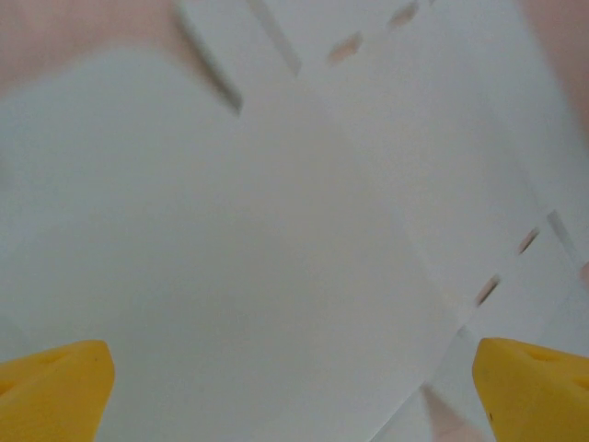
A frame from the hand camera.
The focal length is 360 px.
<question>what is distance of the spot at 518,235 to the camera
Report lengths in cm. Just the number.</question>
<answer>21.0</answer>
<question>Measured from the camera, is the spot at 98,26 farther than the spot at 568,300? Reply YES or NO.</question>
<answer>NO</answer>
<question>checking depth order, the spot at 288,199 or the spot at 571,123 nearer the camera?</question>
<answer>spot at 288,199</answer>
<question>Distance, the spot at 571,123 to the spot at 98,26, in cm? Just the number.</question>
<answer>28.2</answer>
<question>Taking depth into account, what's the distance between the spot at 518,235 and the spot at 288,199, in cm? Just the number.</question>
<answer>14.7</answer>
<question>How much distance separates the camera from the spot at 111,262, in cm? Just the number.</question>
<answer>12.5</answer>
